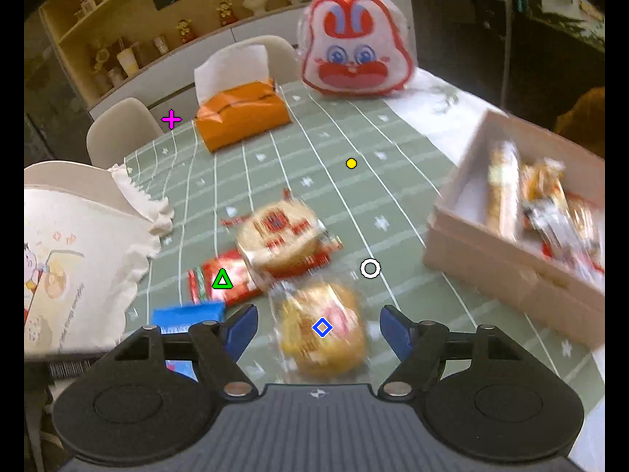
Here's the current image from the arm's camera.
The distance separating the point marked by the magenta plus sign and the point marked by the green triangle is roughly 1199 millimetres.
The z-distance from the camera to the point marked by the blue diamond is 178 millimetres.
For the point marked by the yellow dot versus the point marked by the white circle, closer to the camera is the point marked by the white circle.
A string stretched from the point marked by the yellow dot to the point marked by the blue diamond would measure 222 millimetres.
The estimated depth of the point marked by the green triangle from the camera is 254 millimetres.
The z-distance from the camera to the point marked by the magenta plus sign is 1067 millimetres.
